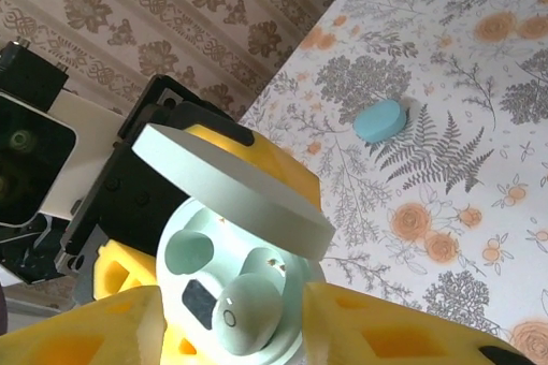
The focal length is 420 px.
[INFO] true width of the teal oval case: 6.2 cm
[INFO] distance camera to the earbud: 10.0 cm
